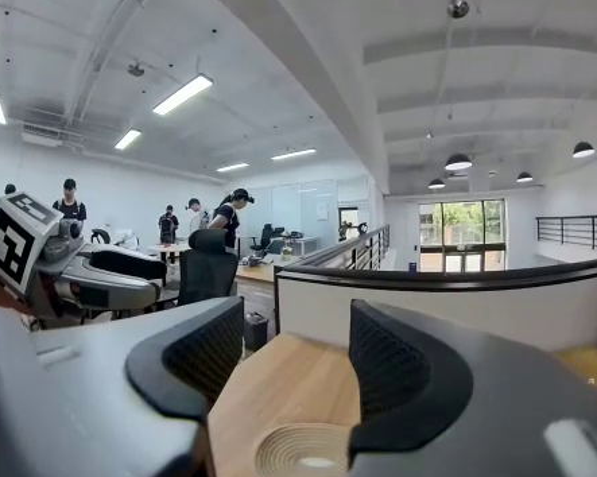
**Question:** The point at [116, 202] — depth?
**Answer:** 416cm.

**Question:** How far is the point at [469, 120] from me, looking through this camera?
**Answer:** 360cm.

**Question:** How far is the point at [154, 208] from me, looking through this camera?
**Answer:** 504cm.

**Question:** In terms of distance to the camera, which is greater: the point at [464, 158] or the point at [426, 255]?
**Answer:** The point at [426, 255].

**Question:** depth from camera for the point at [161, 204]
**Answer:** 519cm.

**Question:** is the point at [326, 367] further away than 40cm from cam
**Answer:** Yes.

